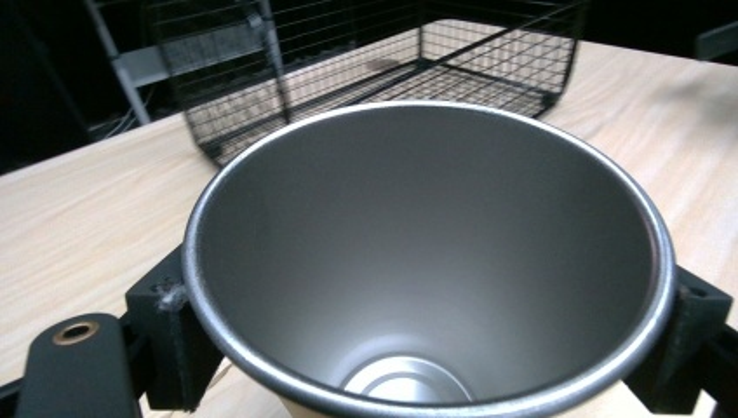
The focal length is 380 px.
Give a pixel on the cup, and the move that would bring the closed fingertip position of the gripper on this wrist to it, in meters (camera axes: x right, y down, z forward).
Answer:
(418, 262), offset (0.006, 0.009, 0.003)

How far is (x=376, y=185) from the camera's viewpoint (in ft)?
0.33

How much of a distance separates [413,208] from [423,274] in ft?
0.08

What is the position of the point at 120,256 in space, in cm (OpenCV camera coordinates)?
(-17.6, 3.4, 26.6)

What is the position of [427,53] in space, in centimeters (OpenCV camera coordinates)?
(8.7, -23.4, 56.4)

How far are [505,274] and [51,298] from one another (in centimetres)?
28.2

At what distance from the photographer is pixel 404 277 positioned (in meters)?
0.12

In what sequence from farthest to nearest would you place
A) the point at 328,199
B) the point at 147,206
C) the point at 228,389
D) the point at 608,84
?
1. the point at 608,84
2. the point at 147,206
3. the point at 228,389
4. the point at 328,199

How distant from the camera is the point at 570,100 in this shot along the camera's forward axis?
40.9 centimetres

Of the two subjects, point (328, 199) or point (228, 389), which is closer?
point (328, 199)

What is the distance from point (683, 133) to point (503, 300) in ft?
1.19

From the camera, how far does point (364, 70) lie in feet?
1.70

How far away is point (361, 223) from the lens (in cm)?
10.5

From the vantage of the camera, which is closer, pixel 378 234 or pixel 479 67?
pixel 378 234

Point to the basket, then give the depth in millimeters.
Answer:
[348, 72], 519 millimeters

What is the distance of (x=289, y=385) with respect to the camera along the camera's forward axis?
4.7 centimetres

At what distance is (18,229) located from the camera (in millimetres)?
297

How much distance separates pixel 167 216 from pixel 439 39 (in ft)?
1.63

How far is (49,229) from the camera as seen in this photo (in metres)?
0.29
